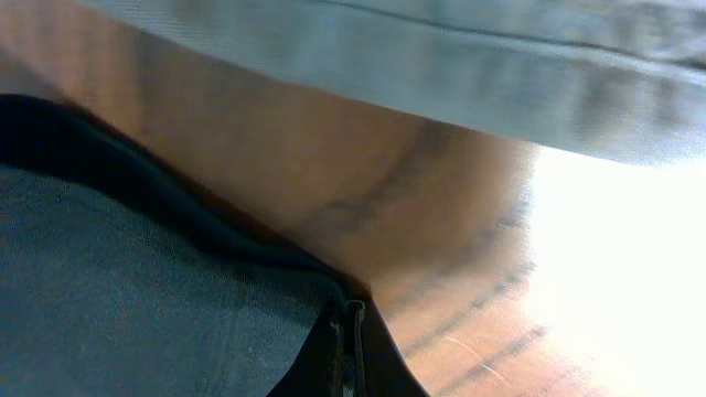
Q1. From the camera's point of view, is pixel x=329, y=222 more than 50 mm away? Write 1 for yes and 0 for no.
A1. 1

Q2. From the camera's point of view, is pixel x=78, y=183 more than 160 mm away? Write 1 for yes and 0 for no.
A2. 0

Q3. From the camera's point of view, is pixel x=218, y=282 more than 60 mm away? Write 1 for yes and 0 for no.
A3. 1

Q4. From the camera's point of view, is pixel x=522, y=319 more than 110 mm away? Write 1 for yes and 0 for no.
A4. 0

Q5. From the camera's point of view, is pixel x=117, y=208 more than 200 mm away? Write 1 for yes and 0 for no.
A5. 0

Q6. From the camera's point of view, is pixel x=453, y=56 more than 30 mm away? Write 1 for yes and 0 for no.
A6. 1

